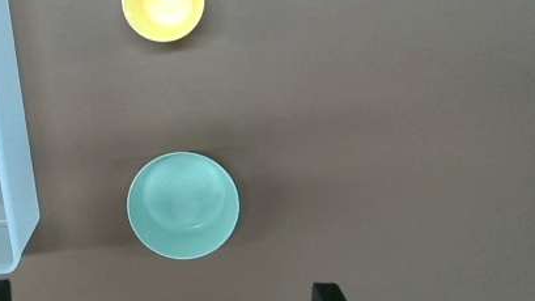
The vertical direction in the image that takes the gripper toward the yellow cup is up.
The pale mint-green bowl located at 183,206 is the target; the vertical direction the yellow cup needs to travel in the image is down.
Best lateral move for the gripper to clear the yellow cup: right.
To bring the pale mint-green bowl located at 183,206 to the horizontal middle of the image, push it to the right.
